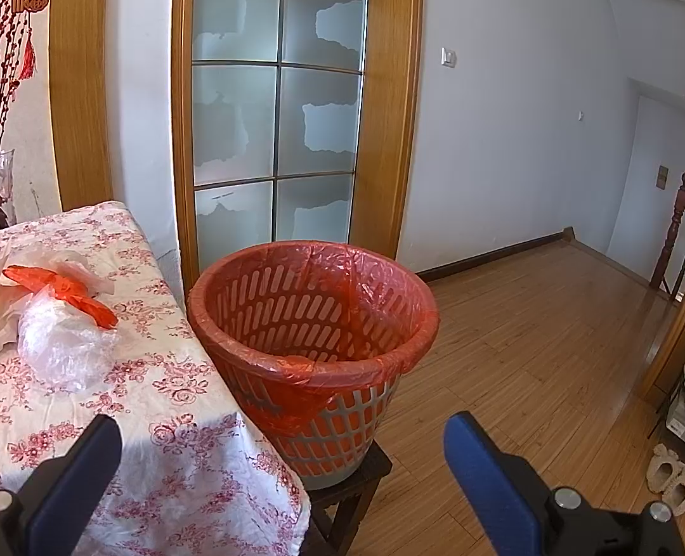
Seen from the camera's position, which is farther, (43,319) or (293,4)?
(293,4)

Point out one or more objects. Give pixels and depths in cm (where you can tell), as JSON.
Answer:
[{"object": "basket bin", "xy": [313, 335], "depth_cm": 61.4}, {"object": "frosted glass door", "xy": [281, 81]}]

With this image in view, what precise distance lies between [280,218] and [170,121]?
822 mm

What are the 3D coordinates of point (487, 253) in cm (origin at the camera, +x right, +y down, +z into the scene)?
(99.9, -17.6, 254.9)

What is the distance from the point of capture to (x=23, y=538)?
42 millimetres

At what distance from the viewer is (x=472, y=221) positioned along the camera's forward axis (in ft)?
7.432

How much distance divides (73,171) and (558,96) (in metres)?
3.020

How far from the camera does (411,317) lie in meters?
0.475

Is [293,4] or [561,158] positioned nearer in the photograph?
[293,4]

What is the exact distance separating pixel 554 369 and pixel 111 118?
1.990 meters

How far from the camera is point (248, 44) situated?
1.325 meters

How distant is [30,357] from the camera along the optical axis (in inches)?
9.01

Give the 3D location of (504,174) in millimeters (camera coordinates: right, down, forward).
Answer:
(1049, -667, 2289)

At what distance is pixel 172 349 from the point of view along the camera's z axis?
0.308 metres

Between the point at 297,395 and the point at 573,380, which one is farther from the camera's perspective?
the point at 573,380

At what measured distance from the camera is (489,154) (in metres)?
2.104

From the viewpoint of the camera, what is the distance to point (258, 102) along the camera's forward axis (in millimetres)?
1473

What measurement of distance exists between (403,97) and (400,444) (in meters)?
1.372
